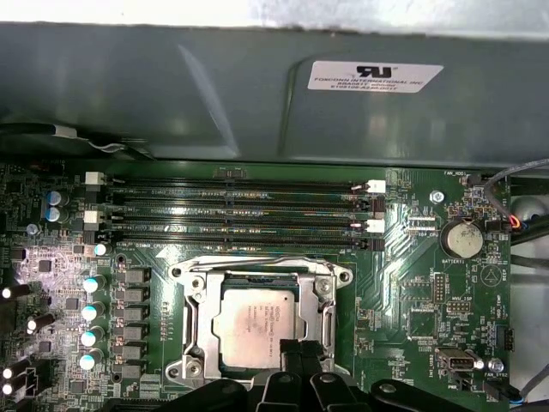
> Report the depth value at point (x=354, y=63). I need it in cm.
The depth is 7.6 cm.
> Between point (x=142, y=99) and point (x=460, y=367), which is further from where the shot was taken?
The more distant is point (x=460, y=367).
> Where along the depth axis is point (x=314, y=224), counting from the camera? I need it in cm.
That's 19.0 cm.
> Which is closer to where the photo was taken from, point (x=48, y=246) or point (x=147, y=111)?
Pretty sure it's point (x=147, y=111).
